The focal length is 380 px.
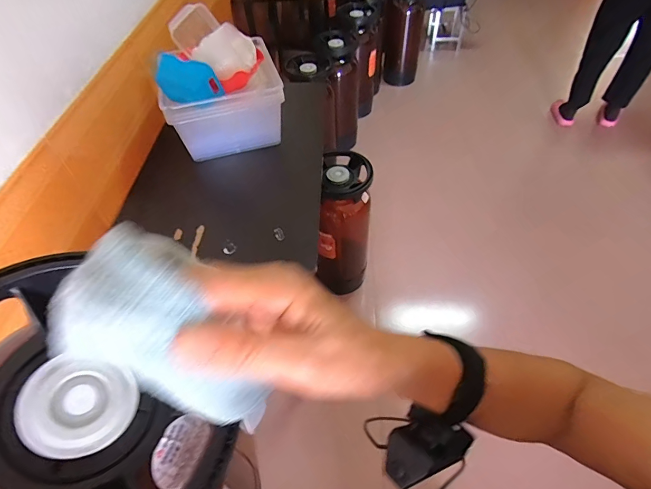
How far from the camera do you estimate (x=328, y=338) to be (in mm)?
186

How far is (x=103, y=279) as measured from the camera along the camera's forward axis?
143 millimetres

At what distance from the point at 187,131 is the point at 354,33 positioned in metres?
1.25

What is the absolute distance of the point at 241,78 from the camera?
3.158 ft

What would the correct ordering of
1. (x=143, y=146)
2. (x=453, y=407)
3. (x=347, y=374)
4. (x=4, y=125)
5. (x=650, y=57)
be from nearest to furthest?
(x=347, y=374), (x=453, y=407), (x=4, y=125), (x=143, y=146), (x=650, y=57)

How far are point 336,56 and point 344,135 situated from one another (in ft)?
1.22

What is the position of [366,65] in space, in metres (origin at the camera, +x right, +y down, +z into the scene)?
(0.221, -0.967, 2.067)

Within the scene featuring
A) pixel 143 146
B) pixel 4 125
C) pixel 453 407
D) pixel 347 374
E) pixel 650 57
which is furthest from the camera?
pixel 650 57

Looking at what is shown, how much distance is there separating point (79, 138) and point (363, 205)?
82.4cm

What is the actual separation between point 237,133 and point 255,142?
0.191 ft

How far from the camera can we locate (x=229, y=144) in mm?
1045

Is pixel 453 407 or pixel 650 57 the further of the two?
pixel 650 57

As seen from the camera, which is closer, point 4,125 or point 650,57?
point 4,125

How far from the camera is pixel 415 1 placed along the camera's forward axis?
7.078 feet

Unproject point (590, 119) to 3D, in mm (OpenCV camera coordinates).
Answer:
(1494, -703, 2157)

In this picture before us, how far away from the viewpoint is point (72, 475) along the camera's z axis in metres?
0.27

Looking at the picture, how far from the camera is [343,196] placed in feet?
4.01

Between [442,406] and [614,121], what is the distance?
2497mm

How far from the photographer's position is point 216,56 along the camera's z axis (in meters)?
0.93

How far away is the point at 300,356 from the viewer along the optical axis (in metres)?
0.18

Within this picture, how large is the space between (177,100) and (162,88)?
0.04 metres

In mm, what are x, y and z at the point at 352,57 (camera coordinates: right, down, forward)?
(135, -925, 1898)

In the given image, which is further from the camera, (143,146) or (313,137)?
(313,137)
